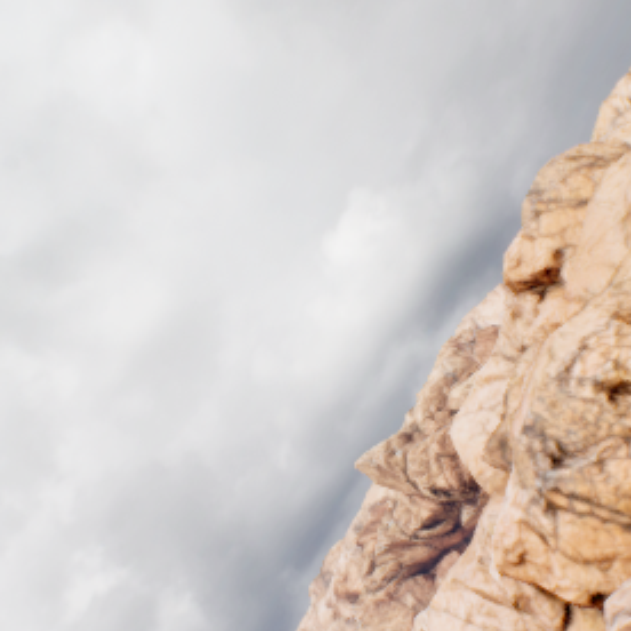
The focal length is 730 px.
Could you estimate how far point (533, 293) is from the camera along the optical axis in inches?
2923

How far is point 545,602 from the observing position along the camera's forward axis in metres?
56.7

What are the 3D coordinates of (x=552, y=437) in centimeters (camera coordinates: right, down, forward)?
(1686, 885, 5209)

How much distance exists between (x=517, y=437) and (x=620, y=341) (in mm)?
9909

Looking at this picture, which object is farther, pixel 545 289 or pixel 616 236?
pixel 545 289

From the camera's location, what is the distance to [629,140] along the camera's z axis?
7448cm

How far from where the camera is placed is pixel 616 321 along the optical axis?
51.2 meters

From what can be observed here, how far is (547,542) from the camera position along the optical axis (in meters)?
52.7

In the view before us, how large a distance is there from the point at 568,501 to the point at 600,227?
75.5 ft

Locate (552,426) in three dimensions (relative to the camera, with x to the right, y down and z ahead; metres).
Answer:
(16.78, 8.00, 51.89)

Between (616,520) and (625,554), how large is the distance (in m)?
2.64

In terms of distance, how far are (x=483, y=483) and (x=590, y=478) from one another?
2623 cm

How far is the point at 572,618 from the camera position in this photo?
55576 mm

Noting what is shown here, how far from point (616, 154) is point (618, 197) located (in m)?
17.4

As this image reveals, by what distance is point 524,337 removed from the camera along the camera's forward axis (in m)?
74.1

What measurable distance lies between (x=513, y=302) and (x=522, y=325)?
4091mm

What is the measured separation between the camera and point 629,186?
182 feet

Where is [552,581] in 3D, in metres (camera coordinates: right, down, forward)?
(17.56, 19.71, 53.41)

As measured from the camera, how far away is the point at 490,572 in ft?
208
